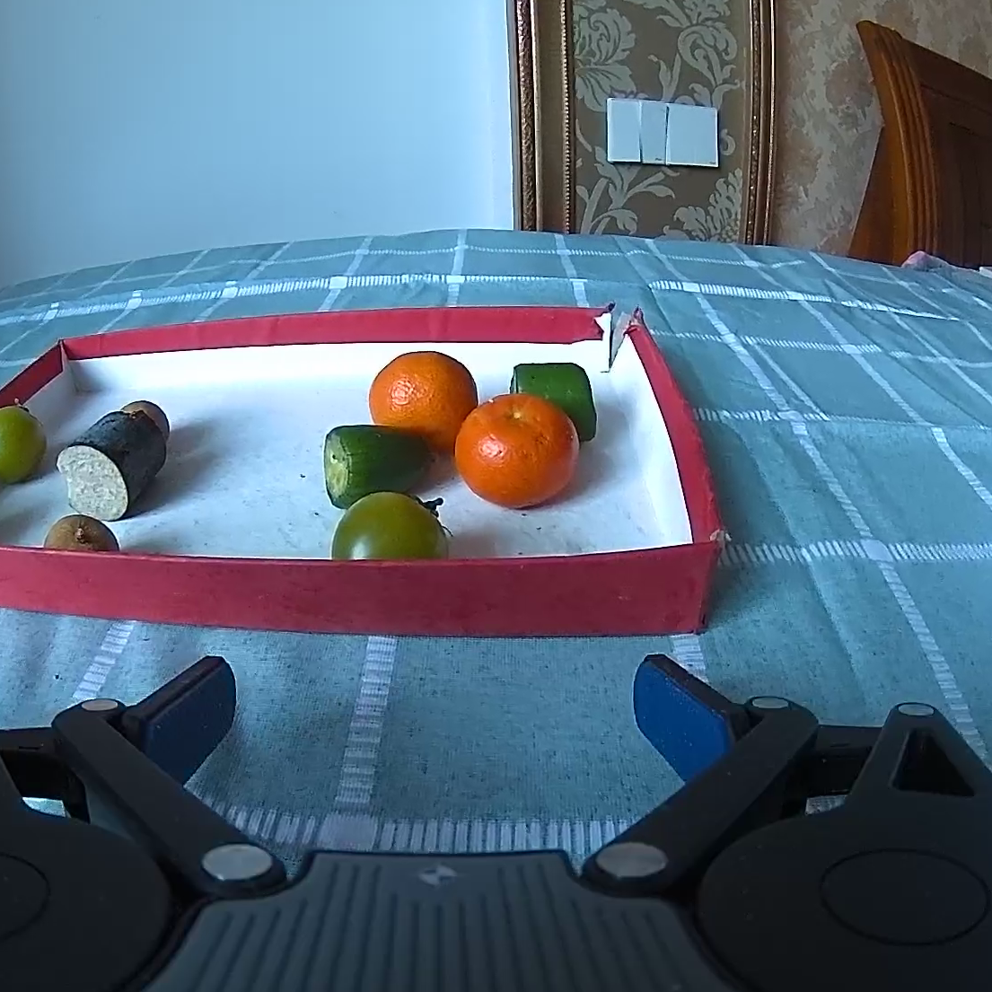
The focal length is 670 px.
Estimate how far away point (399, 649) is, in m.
0.192
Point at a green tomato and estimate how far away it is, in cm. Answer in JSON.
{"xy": [390, 528], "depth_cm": 19.1}
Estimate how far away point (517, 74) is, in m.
0.691
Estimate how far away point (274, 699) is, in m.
0.178
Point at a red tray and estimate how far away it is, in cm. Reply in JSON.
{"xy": [300, 593], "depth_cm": 18.4}
